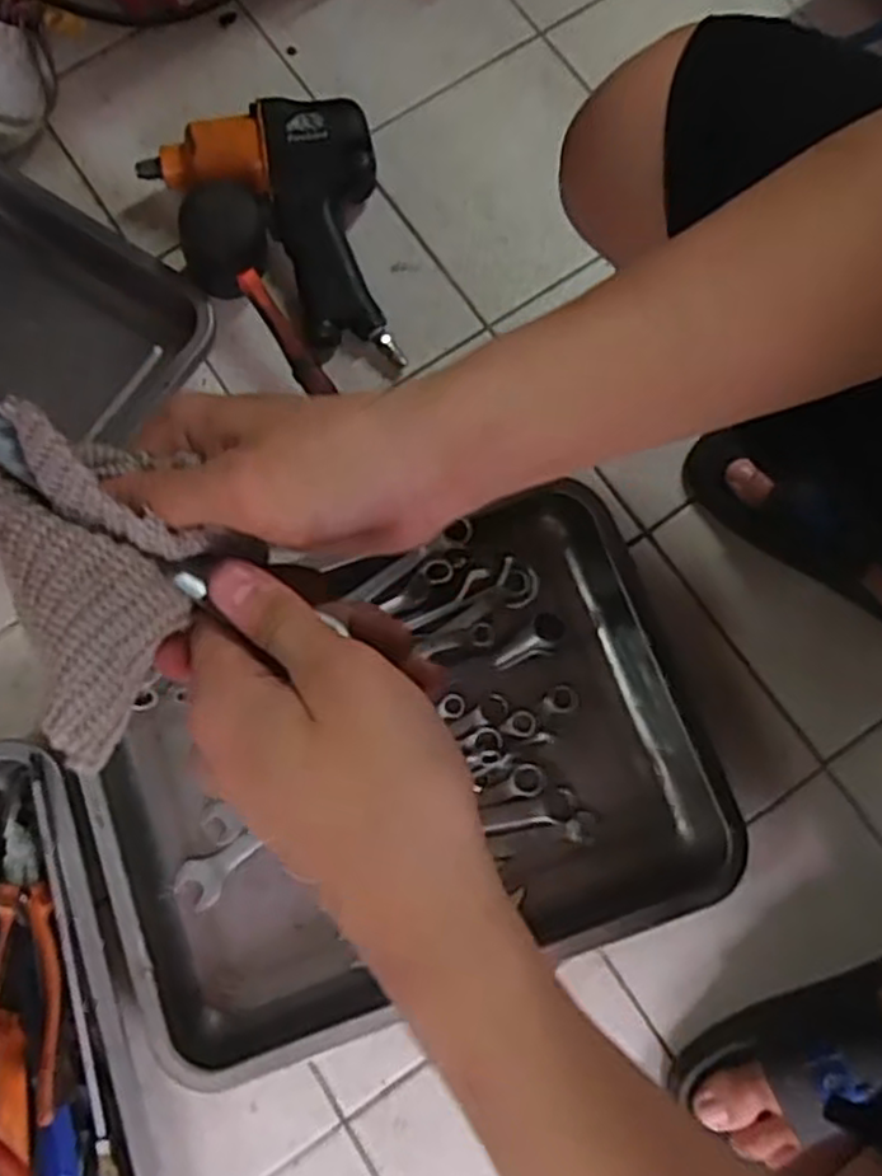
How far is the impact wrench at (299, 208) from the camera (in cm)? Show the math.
Opposite edges: (256, 101), (318, 391)
Physical span across the line of sight ≈ 23.2 cm
Apparent span = √((318 − 256)² + (391 − 101)²) = 297 px
Focal length ≈ 880 px
Distance from the camera = focal length × physical span ÷ apparent span = 880 × 23.2 ÷ 297 = 68.7 cm
